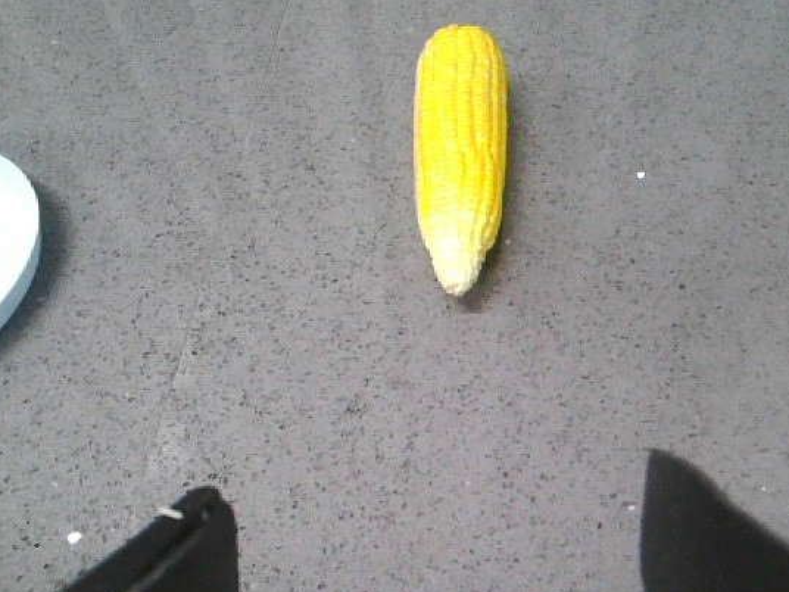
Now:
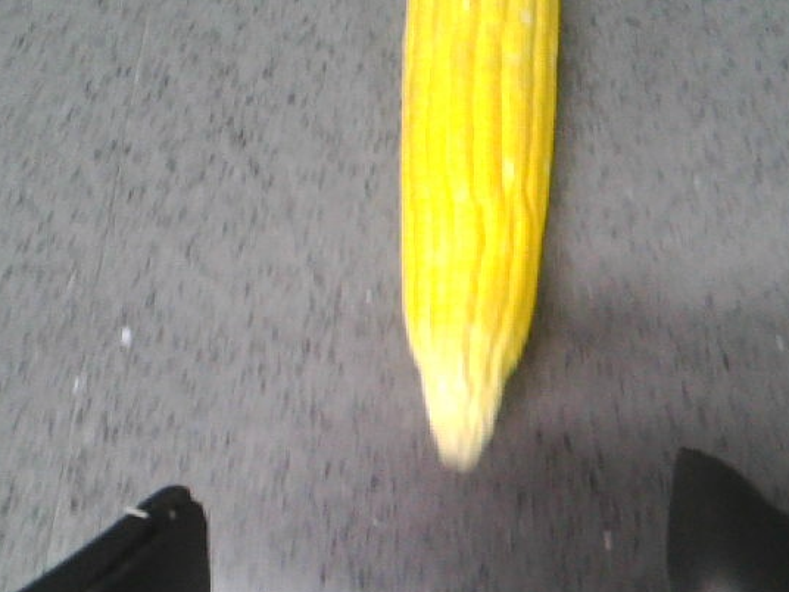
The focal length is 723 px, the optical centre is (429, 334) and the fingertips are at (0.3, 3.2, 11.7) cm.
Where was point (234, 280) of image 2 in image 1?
[306, 234]
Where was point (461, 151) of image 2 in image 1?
[450, 128]
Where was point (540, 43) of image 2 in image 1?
[495, 89]
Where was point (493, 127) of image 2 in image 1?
[469, 118]
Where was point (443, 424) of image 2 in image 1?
[445, 268]
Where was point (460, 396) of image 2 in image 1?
[455, 249]
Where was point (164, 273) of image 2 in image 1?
[260, 232]
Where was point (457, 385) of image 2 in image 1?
[453, 243]
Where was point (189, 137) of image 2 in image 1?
[278, 168]
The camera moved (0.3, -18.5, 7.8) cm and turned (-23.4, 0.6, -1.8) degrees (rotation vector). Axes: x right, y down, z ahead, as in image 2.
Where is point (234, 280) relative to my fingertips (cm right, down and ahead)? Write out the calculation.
Same point in image 1: (306, 234)
Lens distortion: small
Corrected for the turn = (306, 234) rotated by (23.4, -0.6, 1.8) degrees = (287, -111)
Shift in y = -111 - 280 = -391 px
Pixels from centre = -111 - 334 = -445 px
Depth = (focal length * move down - pixels from centre * move ahead) / shift = (723 * (-18.5) - (-445) * 7.8) / (-391) = (-13375.5 - (-3471)) / (-391) = -9904.5 / (-391) = 25.3 cm
Right of the camera = (x - centre x) * depth / focal length = (234 - 429) * 25.3 / 723 = -6.8 cm
Down from the camera = (y - centre y) * depth / focal length = (280 - 334) * 25.3 / 723 = -1.9 cm
From the fingertips = (right, down, depth) - fingertips = (-6.8, -1.9, 25.3) - (0.3, 3.2, 11.7) = (-7.1, -5.1, 13.6) cm
Between the fingers? no
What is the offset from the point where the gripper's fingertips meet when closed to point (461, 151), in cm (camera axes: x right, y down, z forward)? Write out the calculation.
Same point in image 1: (450, 128)
Lens distortion: small
Corrected for the turn = (450, 128) rotated by (23.4, -0.6, 1.8) degrees = (460, -257)
Shift in y = -257 - 151 = -408 px
Pixels from centre = -257 - 334 = -591 px
Depth = (focal length * move down - pixels from centre * move ahead) / shift = (723 * (-18.5) - (-591) * 7.8) / (-408) = (-13375.5 - (-4609.8)) / (-408) = -8765.7 / (-408) = 21.5 cm
Right of the camera = (x - centre x) * depth / focal length = (461 - 429) * 21.5 / 723 = 1.0 cm
Down from the camera = (y - centre y) * depth / focal length = (151 - 334) * 21.5 / 723 = -5.4 cm
From the fingertips = (right, down, depth) - fingertips = (1.0, -5.4, 21.5) - (0.3, 3.2, 11.7) = (0.7, -8.6, 9.8) cm
Between the fingers? no
